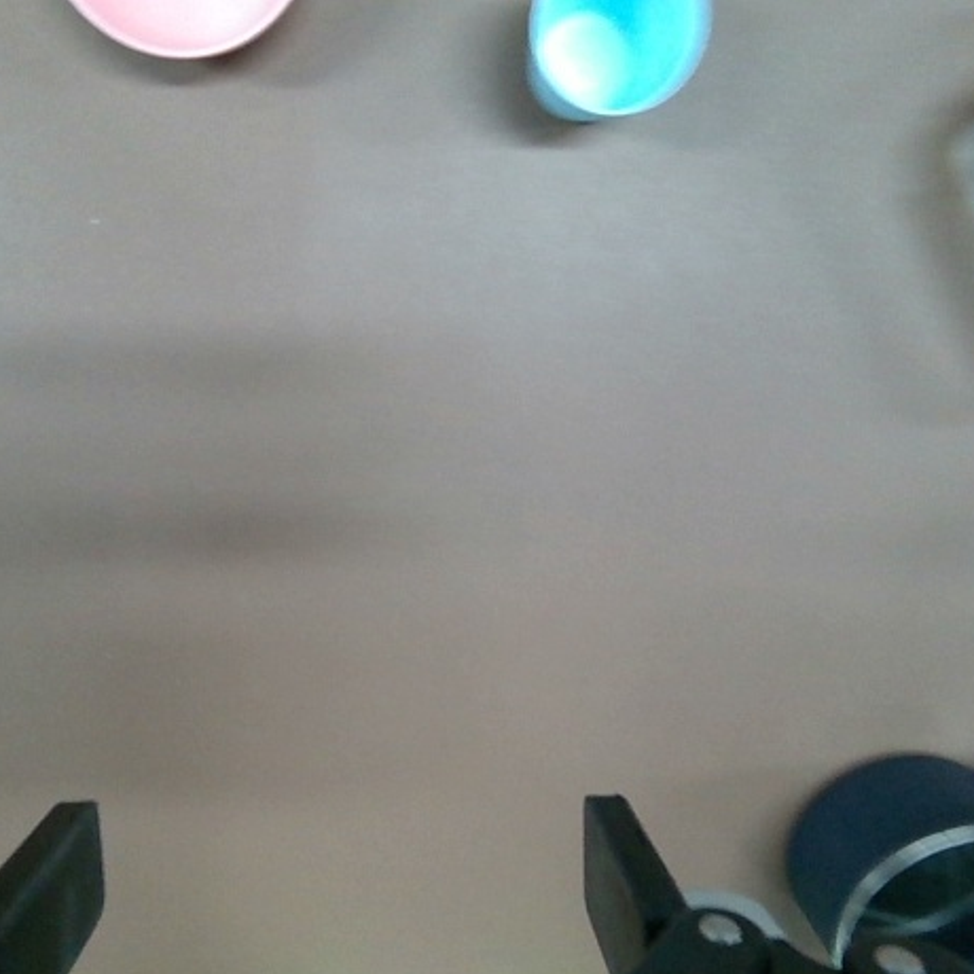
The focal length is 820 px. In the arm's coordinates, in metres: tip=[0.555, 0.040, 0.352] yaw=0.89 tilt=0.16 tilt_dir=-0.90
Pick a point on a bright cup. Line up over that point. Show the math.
Bright cup: at (604, 56)
Where the gripper would land: (398, 449)
Offset right in the picture ≈ 0.115 m
Offset up in the picture ≈ 0.218 m
Picture right, in the arm's axes = (cos(yaw), sin(yaw)) = (cos(0.89), sin(0.89)) = (0.629, 0.777)
Picture up, in the arm's axes = (-sin(yaw), cos(yaw)) = (-0.777, 0.629)
Move = offset right · picture right + offset up · picture up = 0.115 · (0.629, 0.777) + 0.218 · (-0.777, 0.629) = (-0.097, 0.226) m
New position = tip + move = (0.555, 0.040) + (-0.097, 0.226) = (0.458, 0.266) m
Distance to move = √((-0.097)² + 0.226²) = 0.246 m
Lined up before moving (within 0.02 m)? 0.246 ≥ 0.02, so no
